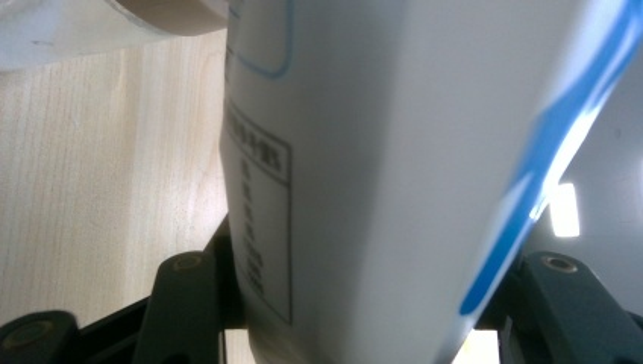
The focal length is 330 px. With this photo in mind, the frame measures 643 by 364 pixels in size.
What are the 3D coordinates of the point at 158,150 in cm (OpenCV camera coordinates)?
(-9.2, -1.7, 18.6)

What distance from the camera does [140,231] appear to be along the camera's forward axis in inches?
6.75

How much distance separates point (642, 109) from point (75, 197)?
190.7 cm

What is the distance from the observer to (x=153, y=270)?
0.180m

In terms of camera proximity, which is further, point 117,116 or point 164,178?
point 164,178

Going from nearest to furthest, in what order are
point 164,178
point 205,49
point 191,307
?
point 191,307
point 164,178
point 205,49

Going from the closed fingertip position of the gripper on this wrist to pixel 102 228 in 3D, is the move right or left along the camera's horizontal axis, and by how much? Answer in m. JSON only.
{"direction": "left", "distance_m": 0.109}

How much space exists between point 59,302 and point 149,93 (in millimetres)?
109

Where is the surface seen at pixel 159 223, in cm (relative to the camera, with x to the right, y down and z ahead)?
(-9.1, 2.4, 18.6)

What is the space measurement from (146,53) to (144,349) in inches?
6.76

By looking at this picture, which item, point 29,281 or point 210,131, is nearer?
point 29,281

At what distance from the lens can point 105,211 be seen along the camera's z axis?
15.2 centimetres

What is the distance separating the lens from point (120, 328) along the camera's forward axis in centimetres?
6.8

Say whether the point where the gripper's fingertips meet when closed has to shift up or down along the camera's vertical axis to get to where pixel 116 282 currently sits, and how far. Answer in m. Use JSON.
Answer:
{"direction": "down", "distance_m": 0.042}

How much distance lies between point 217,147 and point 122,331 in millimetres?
189

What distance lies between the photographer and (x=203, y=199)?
228mm

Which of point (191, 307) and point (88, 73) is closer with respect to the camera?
point (191, 307)

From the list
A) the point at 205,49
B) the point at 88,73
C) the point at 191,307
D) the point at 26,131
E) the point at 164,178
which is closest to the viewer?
the point at 191,307

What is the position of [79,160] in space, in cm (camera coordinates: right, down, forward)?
(-10.3, -0.9, 14.0)

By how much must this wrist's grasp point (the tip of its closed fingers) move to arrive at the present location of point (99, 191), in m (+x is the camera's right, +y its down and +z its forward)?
(-0.109, -0.002, 0.036)

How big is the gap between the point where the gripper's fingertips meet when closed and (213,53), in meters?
0.186

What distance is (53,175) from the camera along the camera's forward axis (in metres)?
0.129

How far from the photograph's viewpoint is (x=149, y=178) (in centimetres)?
17.8

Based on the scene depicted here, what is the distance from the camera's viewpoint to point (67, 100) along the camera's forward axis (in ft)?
0.442

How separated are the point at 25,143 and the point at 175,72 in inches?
3.90

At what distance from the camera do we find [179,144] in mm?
204
